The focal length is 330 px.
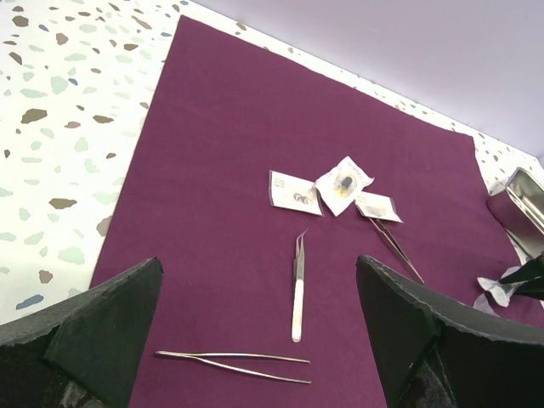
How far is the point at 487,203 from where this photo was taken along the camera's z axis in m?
0.60

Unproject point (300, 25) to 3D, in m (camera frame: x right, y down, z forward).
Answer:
(0.040, -0.317, 0.574)

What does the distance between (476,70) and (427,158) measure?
0.23 meters

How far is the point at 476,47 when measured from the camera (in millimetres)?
612

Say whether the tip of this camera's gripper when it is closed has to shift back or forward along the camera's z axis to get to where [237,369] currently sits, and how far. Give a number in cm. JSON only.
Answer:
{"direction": "forward", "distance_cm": 11.9}

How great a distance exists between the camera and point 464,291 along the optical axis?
443 millimetres

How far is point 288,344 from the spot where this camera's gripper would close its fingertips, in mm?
182

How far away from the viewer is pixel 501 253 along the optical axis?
0.53 meters

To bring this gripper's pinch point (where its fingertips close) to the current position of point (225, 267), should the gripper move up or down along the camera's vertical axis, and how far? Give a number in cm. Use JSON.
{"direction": "down", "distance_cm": 3.3}

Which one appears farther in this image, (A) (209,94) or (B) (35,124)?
(A) (209,94)

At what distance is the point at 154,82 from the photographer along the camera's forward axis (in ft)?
1.31

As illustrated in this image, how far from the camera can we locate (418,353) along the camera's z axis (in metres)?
0.09

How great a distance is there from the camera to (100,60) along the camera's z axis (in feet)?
1.25

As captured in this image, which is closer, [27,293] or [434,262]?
[27,293]

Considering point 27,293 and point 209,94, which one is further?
point 209,94

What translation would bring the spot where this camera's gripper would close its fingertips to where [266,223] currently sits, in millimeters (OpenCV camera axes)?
(-4, -7, 212)

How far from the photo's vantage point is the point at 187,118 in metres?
0.39

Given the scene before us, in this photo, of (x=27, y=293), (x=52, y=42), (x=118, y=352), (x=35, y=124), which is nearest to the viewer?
(x=118, y=352)

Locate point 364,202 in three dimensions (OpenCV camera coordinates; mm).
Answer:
(117, -6, 447)

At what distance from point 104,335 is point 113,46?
1.360ft

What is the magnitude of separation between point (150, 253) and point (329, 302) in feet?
0.60

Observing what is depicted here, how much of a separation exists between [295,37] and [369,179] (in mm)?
306

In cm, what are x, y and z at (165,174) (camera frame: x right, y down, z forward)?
(-11.4, -3.3, 33.7)

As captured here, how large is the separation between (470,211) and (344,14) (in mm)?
398

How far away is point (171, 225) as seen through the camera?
0.31 meters

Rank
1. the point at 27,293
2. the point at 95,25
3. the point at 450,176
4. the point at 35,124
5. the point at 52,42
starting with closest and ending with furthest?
1. the point at 27,293
2. the point at 35,124
3. the point at 52,42
4. the point at 95,25
5. the point at 450,176

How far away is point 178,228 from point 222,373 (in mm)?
133
